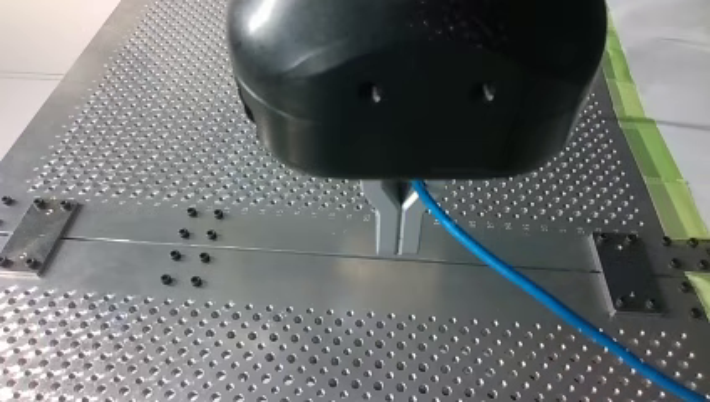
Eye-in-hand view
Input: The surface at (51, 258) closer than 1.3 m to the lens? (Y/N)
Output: Y
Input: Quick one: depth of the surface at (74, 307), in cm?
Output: I'd estimate 49.5 cm.
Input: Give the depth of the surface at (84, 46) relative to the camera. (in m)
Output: Looks like 0.796 m.
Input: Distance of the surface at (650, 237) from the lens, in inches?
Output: Maybe 22.4 in.
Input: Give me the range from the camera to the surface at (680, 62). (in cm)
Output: Roughly 80.5 cm from the viewpoint.
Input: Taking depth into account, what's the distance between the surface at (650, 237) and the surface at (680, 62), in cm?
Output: roughly 40.1 cm
